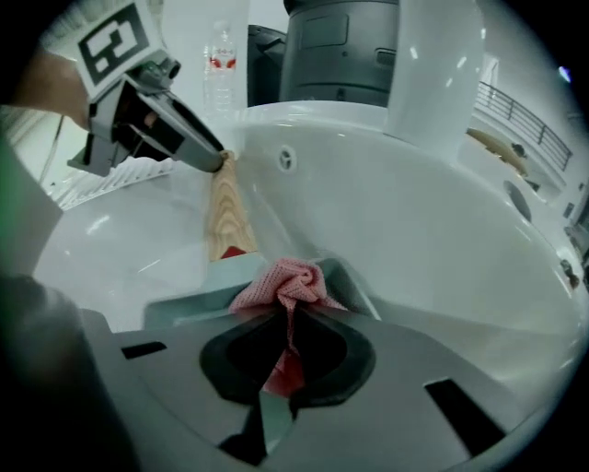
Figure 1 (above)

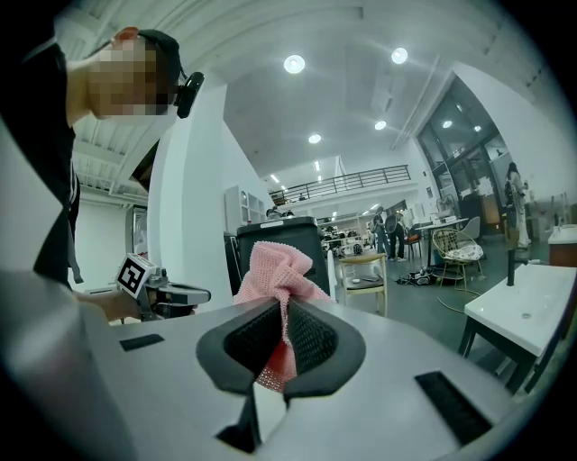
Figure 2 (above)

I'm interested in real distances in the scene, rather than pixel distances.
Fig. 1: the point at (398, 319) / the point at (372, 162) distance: 0.114 metres
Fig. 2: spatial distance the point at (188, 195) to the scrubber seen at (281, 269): 0.598 metres
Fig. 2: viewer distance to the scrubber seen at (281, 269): 0.104 metres
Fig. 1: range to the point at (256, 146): 0.147 metres
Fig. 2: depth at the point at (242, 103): 3.292 metres
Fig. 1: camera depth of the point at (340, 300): 0.122 metres
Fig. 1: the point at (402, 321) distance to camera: 0.080 metres
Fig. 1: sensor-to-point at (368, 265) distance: 0.093 metres
